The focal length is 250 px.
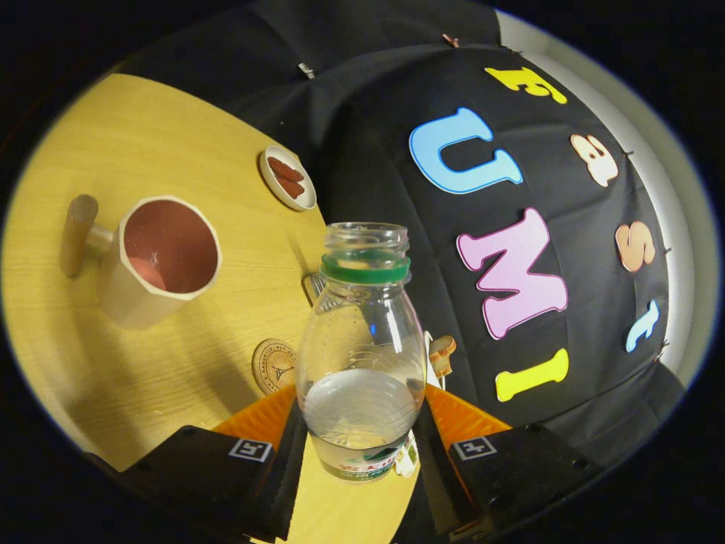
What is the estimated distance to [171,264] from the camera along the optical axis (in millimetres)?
161

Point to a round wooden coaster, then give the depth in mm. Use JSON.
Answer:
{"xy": [272, 365], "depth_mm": 283}

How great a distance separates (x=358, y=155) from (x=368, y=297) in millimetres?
748

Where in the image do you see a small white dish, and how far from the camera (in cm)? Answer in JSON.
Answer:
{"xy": [287, 177], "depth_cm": 56.0}

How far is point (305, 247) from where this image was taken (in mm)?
564

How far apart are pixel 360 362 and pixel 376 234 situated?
57mm

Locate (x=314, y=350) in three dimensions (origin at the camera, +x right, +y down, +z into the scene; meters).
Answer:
(-0.020, 0.037, 0.097)

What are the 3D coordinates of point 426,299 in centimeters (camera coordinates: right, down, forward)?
(18.0, 8.8, 67.8)

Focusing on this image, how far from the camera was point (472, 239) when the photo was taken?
634 mm

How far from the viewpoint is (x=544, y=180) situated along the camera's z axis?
1.851 ft

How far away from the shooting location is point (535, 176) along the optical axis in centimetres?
57.0

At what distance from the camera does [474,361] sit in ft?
2.147

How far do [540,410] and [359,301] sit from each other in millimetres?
1022

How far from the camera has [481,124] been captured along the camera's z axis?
59.2 centimetres

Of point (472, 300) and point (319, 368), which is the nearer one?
point (319, 368)

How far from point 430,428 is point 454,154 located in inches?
30.07

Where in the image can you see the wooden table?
[174,137]

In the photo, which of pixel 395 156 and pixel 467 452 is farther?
pixel 395 156

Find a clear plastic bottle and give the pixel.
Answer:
(362,356)

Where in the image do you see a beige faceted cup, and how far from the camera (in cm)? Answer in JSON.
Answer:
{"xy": [163, 256], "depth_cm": 15.7}

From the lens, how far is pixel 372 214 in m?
0.701

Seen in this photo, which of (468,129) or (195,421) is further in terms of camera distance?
(468,129)
